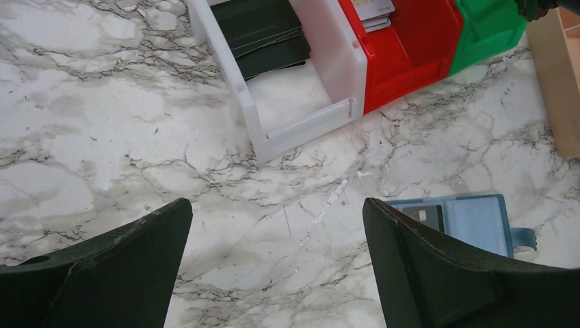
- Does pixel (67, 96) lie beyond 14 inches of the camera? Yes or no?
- No
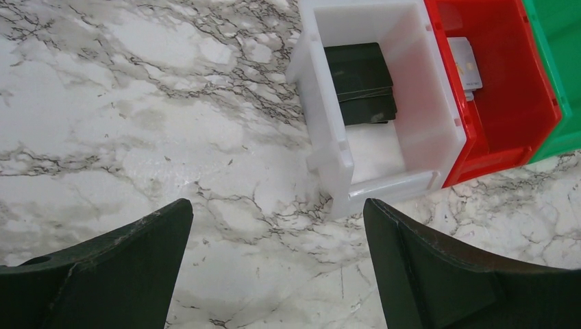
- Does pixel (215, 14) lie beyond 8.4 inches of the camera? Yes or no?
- Yes
